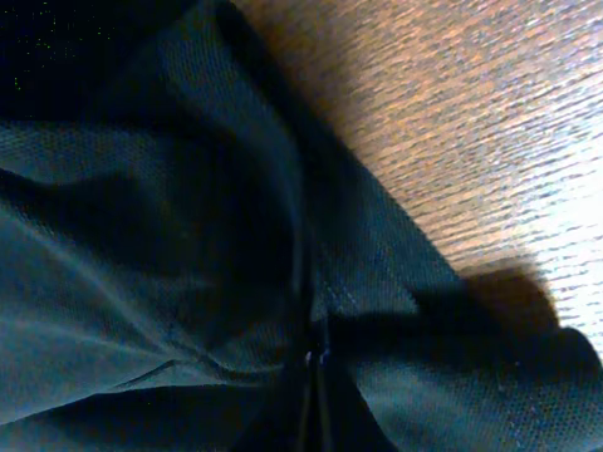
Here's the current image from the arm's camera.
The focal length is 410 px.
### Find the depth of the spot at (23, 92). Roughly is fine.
~9 centimeters

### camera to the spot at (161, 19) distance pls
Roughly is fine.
~8 centimeters

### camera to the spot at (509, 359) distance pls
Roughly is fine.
~9 centimeters

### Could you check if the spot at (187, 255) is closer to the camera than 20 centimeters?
yep

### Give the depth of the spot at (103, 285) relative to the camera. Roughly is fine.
~11 centimeters

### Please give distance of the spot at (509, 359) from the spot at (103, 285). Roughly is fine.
~10 centimeters

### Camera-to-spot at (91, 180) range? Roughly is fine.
~10 centimeters

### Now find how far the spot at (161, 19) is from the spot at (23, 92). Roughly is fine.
~4 centimeters

